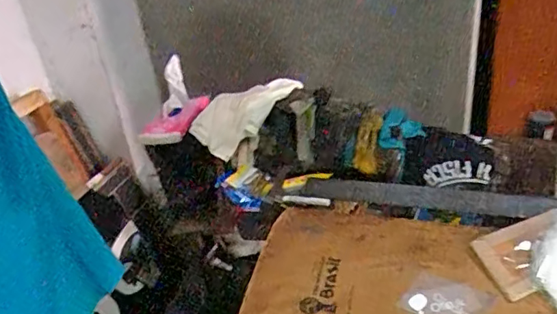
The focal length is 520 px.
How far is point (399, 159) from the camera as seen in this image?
1019 millimetres

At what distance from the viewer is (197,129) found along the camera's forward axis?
1.060m

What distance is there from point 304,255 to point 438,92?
0.614 m

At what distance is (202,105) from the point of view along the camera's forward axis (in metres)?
1.154

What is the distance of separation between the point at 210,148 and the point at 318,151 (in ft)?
0.706

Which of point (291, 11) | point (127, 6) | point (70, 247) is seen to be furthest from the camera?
point (127, 6)

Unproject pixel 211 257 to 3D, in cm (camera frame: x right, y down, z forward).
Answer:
(-18.4, 27.6, 144.0)

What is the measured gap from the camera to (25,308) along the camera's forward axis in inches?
11.67

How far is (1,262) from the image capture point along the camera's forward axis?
0.916 ft

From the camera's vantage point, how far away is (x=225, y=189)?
3.440 ft

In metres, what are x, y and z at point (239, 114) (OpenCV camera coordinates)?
(-0.077, -0.086, 1.048)

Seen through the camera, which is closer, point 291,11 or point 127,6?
point 291,11

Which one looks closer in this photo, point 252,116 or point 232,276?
point 252,116

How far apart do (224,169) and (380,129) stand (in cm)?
32.3

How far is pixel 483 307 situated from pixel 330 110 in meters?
0.482

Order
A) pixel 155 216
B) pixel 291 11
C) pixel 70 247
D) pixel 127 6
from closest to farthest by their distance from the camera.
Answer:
pixel 70 247, pixel 291 11, pixel 127 6, pixel 155 216

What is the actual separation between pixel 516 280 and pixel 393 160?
1.251 ft

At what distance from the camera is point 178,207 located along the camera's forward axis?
1.183 metres

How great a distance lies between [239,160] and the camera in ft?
3.529

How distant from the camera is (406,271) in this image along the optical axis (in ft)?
2.379

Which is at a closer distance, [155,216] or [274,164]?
[274,164]

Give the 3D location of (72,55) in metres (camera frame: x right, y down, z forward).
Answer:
(-0.543, -0.266, 1.377)

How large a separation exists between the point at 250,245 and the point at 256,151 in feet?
1.374
